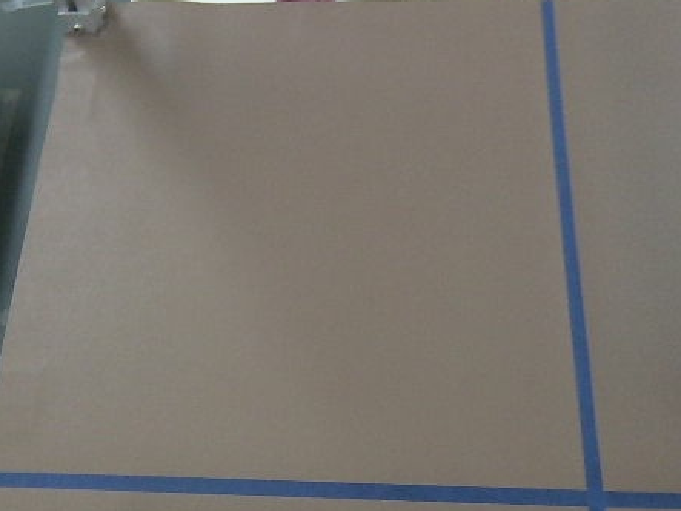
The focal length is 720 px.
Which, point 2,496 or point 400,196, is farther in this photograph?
point 400,196

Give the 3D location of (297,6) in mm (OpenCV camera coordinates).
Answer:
(-36, -206, 609)

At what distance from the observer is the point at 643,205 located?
20.52 inches

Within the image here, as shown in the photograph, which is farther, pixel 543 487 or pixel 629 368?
pixel 629 368

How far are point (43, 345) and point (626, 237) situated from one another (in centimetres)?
40.9

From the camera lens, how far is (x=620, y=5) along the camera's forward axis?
23.70 inches

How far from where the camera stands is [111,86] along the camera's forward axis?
1.885 feet

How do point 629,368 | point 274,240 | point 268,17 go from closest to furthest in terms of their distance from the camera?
point 629,368 → point 274,240 → point 268,17

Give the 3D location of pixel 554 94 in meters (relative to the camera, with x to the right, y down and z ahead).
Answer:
(0.161, -0.121, 0.565)

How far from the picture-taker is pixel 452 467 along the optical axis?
1.454 ft

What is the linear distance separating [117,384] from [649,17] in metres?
0.494

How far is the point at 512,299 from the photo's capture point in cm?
49.2

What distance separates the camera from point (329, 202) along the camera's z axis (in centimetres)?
52.7

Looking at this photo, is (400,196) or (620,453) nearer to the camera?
(620,453)

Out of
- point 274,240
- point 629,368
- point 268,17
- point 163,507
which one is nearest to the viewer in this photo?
point 163,507

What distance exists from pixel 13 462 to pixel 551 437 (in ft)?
1.131

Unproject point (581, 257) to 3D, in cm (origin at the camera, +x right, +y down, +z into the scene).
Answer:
(16.5, 0.2, 50.4)

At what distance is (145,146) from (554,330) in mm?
327

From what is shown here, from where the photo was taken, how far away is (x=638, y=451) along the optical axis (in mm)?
446

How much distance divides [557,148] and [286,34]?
9.18 inches

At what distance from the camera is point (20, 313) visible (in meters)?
0.489

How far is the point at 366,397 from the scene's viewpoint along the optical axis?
0.463m

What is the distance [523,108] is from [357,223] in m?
0.158
